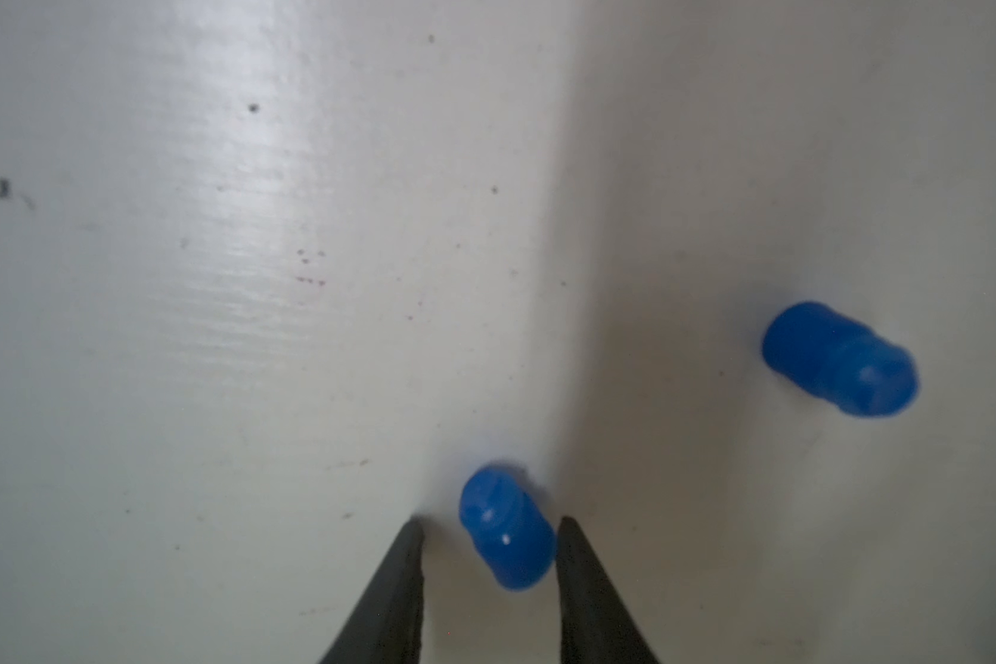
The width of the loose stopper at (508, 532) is 0.014 meters.
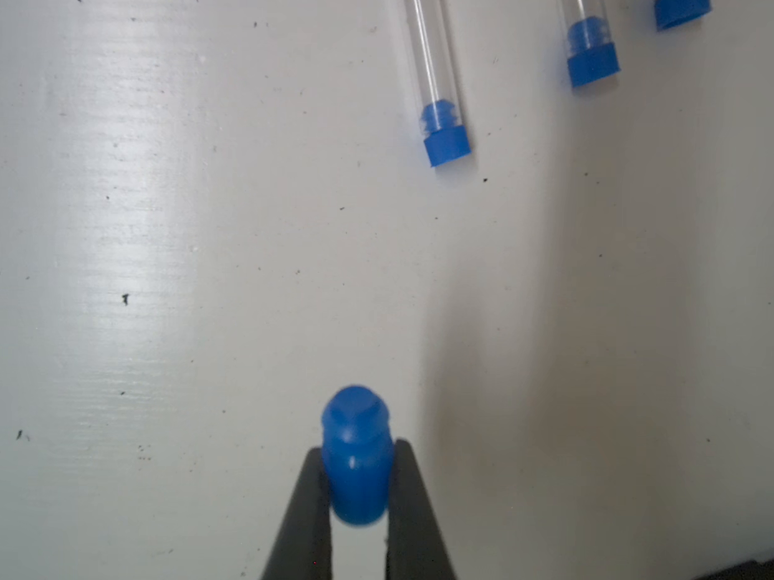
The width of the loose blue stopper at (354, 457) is 0.015 meters.
